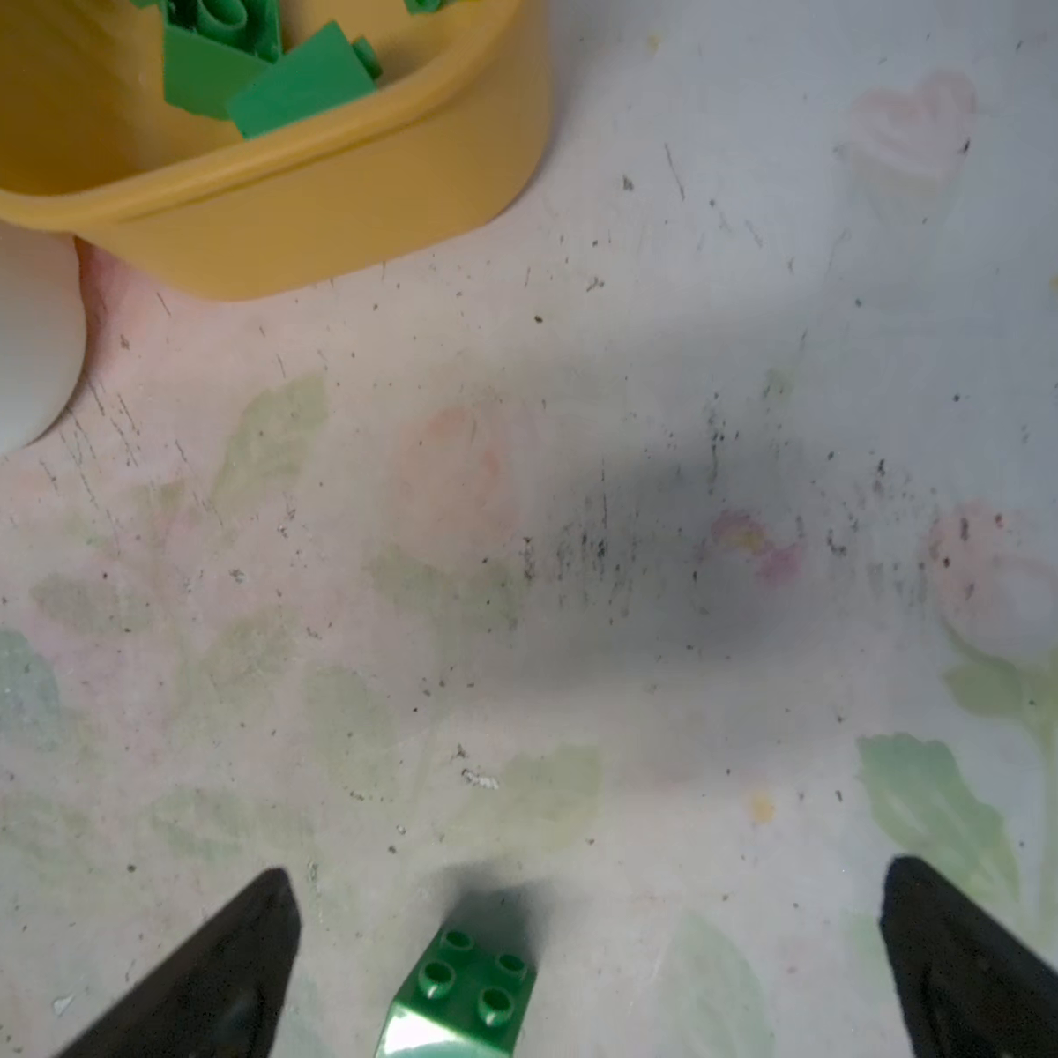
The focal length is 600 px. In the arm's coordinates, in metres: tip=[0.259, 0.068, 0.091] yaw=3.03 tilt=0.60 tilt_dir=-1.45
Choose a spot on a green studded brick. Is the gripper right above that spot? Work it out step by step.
Green studded brick: at (464, 993)
Spot straight below the gripper: (618, 766)
Error right in the picture ≈ -0.039 m
Error up in the picture ≈ -0.050 m
Picture right, in the arm's axes = (cos(yaw), sin(yaw)) = (cos(3.03), sin(3.03)) = (-0.994, 0.111)
Picture up, in the arm's axes = (-sin(yaw), cos(yaw)) = (-0.111, -0.994)
Move = error right * picture right + error up * picture up = -0.039 * (-0.994, 0.111) + (-0.050) * (-0.111, -0.994) = (0.044, 0.045) m
Target = tip + move = (0.259, 0.068) + (0.044, 0.045) = (0.303, 0.113) m
Length of the move = sqrt(0.044^2 + 0.045^2) = 0.063 m
Lined up (within 0.02 m)? 0.063 >= 0.02, so no
